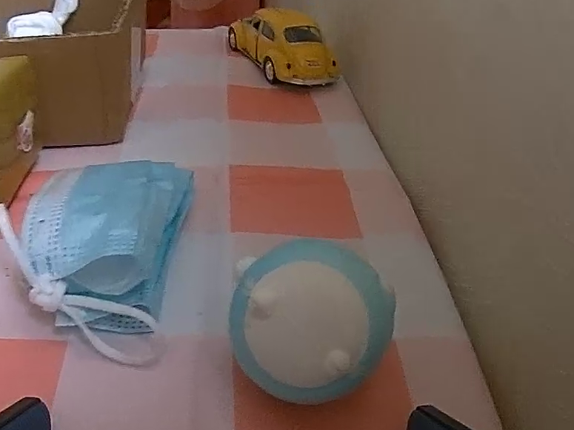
If you cropped rows off the bottom of the photo one at a time, which of the round blue-and-white plush toy or the blue mask would disappear first?
Answer:
The round blue-and-white plush toy
Should the camera pan left to bring the blue mask to the centre of the shot?
Answer:
Yes
Camera's view: is rightward or leftward the way to push the round blue-and-white plush toy so it ends up touching the blue mask?
Answer:
Leftward
In a re-render with exponential distance fog, which would show weaker contrast, the blue mask or the yellow toy car?
Answer:
The yellow toy car
If the blue mask were picked up and set down right beside the yellow toy car, would it have moved mostly away from the camera or toward the camera?
Answer:
Away from the camera
